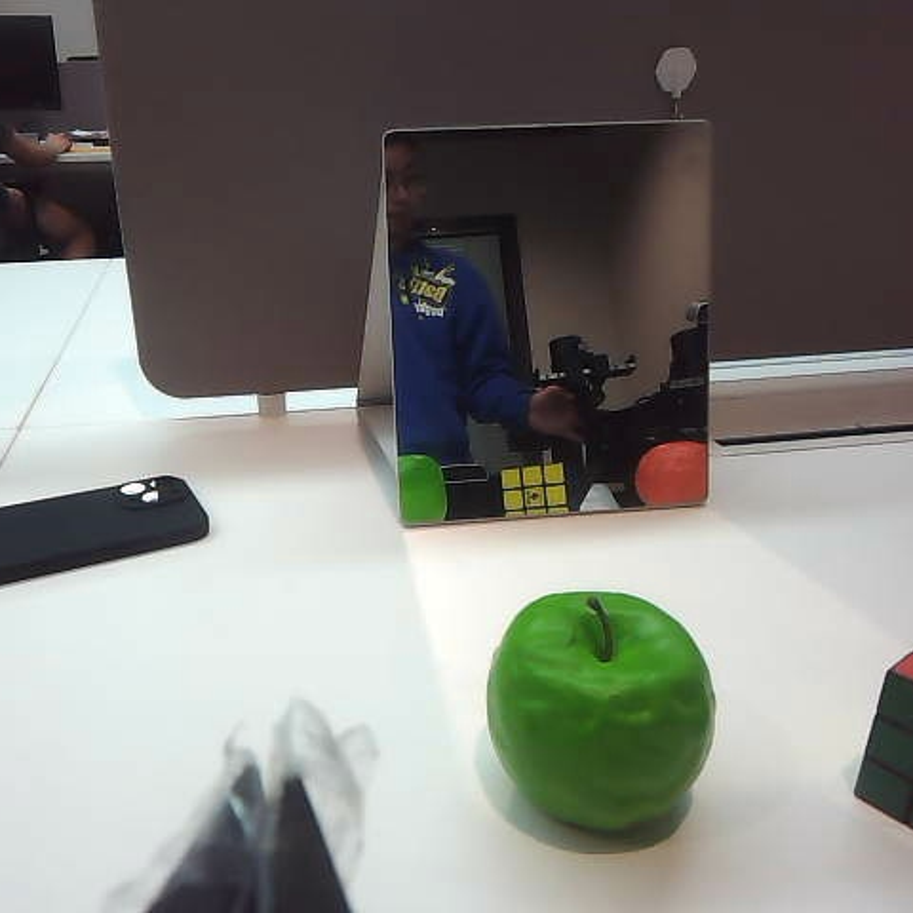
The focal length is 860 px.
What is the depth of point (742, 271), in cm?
71.8
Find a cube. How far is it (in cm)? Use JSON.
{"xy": [910, 735], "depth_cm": 30.2}
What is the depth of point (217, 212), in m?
0.63
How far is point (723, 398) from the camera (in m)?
0.72
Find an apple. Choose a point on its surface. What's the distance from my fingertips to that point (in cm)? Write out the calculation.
Where the fingertips would meet: pixel (266, 804), depth ≈ 9.5 cm
Apple: pixel (600, 710), depth ≈ 28.1 cm
Forward = object depth - fingertip depth = 28.1 - 9.5 = 18.6 cm
Right of the fingertips ≈ 9.0 cm
Down from the fingertips ≈ 4.4 cm
Straight-line distance = sqrt(forward^2 + right^2 + down^2) = sqrt(18.6^2 + 9.0^2 + 4.4^2) = 21.1 cm
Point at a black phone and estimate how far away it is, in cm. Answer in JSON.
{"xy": [59, 535], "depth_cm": 50.5}
